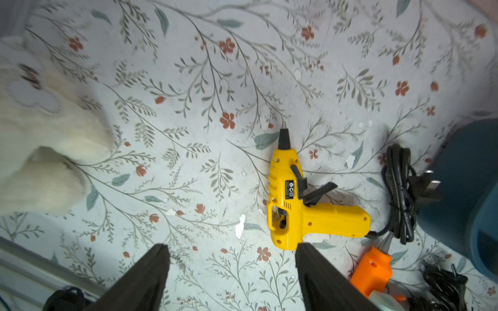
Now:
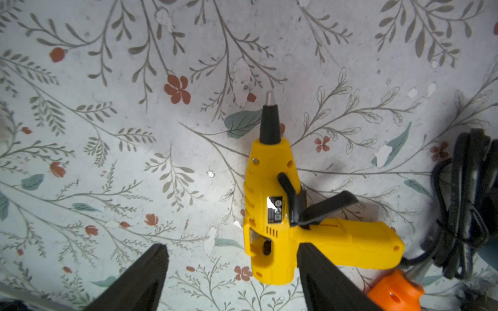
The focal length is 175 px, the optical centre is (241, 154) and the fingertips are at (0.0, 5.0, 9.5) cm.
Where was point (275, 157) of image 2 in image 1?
[288, 156]
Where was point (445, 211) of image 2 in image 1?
[391, 195]
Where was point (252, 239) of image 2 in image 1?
[273, 216]
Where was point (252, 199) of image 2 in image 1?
[275, 183]
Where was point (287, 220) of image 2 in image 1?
[297, 197]
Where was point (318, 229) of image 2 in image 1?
[315, 207]
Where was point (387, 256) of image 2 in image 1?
[360, 225]
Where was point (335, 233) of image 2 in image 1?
[326, 208]
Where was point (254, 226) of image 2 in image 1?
[275, 203]
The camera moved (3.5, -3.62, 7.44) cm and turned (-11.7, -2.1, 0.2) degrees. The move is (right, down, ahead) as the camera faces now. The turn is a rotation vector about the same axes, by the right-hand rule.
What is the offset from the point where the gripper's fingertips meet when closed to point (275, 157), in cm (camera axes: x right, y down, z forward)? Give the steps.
Same point in image 1: (288, 156)
Lens distortion: small
Without the rotation = (288, 156) rotated by (11.7, 2.1, -0.2) degrees = (296, 119)
Shift in y = 119 − 157 = -38 px
Pixels from centre = 119 − 154 = -35 px
Depth = (focal length × move down − pixels from centre × move ahead) ÷ shift = (175 × (-3.62) − (-35) × 7.44) ÷ (-38) = (-633.5 − (-260.4)) ÷ (-38) = -373.1 ÷ (-38) = 9.8 cm
Right of the camera = (x − centre x) × depth ÷ focal length = (275 − 241) × 9.8 ÷ 175 = 1.9 cm
Down from the camera = (y − centre y) × depth ÷ focal length = (157 − 154) × 9.8 ÷ 175 = 0.2 cm
Offset = (right, down, depth) − fingertips = (1.9, 0.2, 9.8) − (0.0, 5.0, 9.5) = (1.9, -4.8, 0.3) cm
Between the fingers? no
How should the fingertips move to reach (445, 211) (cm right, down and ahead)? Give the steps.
Same point in image 1: (391, 195)
Lens distortion: small
Without the rotation = (391, 195) rotated by (11.7, 2.1, -0.2) degrees = (398, 159)
Shift in y = 159 − 211 = -52 px
Pixels from centre = 159 − 154 = 5 px
Depth = (focal length × move down − pixels from centre × move ahead) ÷ shift = (175 × (-3.62) − 5 × 7.44) ÷ (-52) = (-633.5 − 37.2) ÷ (-52) = -670.7 ÷ (-52) = 12.9 cm
Right of the camera ≈ 15.1 cm
Down from the camera ≈ 4.0 cm
Offset = (right, down, depth) − fingertips = (15.1, 4.0, 12.9) − (0.0, 5.0, 9.5) = (15.1, -1.0, 3.4) cm
Between the fingers? no
